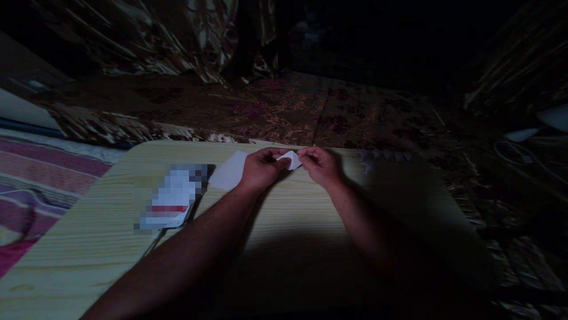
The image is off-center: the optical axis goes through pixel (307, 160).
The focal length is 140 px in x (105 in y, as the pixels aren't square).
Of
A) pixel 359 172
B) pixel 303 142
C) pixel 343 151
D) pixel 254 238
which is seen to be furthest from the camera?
pixel 303 142

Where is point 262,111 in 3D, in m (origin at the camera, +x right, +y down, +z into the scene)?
(-0.242, -0.355, 0.760)

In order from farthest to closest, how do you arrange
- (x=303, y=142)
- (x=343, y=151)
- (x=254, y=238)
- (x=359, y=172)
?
(x=303, y=142) → (x=343, y=151) → (x=359, y=172) → (x=254, y=238)

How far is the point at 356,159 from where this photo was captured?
0.391 meters

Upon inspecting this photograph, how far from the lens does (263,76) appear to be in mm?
959

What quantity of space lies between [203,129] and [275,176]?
590 mm

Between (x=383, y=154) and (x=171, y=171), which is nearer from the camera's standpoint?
(x=171, y=171)

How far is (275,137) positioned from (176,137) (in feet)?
1.699

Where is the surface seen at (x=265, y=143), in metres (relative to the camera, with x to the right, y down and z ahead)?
(-0.190, -0.107, 0.634)

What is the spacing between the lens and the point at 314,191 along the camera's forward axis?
1.086 ft

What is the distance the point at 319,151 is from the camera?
0.297 metres

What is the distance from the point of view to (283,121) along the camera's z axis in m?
0.734

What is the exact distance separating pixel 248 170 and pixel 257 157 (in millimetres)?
37

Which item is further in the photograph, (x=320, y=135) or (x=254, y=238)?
(x=320, y=135)

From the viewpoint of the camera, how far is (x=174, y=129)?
63.4 centimetres

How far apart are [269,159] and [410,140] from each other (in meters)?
0.802

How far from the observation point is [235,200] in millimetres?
233

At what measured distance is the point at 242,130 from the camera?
653 mm

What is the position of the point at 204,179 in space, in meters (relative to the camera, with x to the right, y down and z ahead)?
(-0.224, 0.053, 0.304)

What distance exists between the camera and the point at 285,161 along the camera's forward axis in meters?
0.292

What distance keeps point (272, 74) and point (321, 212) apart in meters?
1.168

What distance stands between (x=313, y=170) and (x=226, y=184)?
198 millimetres

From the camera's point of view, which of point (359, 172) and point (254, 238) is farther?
point (359, 172)
